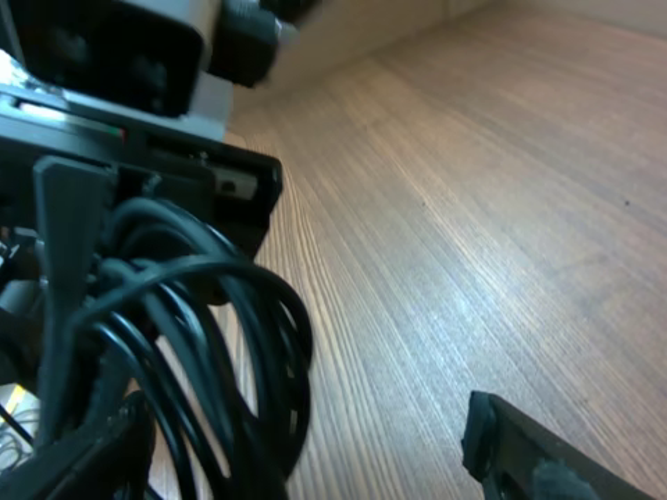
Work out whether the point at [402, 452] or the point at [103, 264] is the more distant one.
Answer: The point at [402, 452] lies farther out.
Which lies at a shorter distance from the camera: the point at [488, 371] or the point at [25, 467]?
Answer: The point at [25, 467] is nearer.
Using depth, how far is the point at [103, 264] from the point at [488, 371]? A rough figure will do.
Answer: Close to 29 cm.
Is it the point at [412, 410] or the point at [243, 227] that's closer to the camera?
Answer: I'd say the point at [243, 227].
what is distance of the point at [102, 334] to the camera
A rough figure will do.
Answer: About 10 cm.
